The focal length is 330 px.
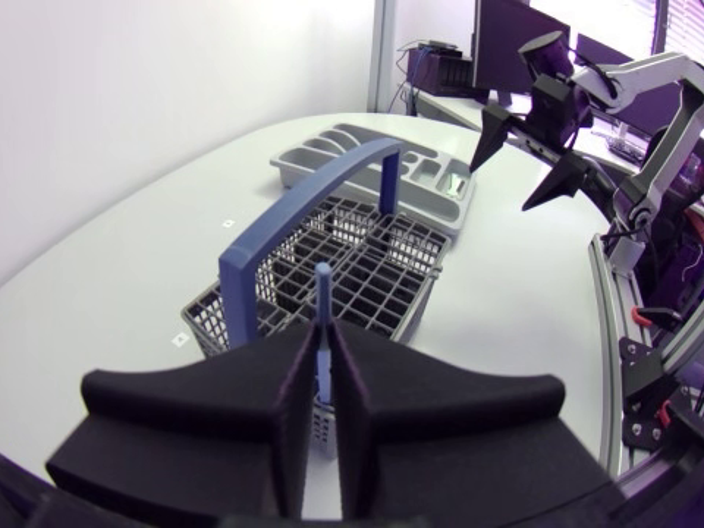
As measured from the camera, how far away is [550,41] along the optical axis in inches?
10.68

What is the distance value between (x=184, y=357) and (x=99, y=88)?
0.509m

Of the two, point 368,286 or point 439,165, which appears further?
point 439,165

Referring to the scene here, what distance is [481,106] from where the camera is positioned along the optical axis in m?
1.330

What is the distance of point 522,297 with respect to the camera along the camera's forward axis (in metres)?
0.439

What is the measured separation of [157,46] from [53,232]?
0.428 m

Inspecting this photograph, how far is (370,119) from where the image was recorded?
38.71 inches

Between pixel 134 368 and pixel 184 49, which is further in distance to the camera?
pixel 184 49

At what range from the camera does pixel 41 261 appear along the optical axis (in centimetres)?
39.4

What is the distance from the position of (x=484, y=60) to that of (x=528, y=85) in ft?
1.049

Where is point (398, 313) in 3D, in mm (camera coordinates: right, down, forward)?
(37, 39, 259)

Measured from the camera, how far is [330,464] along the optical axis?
262 mm

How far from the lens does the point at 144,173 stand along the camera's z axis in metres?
0.597

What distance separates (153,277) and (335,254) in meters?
0.287

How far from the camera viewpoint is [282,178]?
0.601 meters

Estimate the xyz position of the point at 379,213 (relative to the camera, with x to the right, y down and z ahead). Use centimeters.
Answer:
(2.9, -5.3, 34.5)

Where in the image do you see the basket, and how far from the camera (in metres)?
[352,255], 0.295 metres
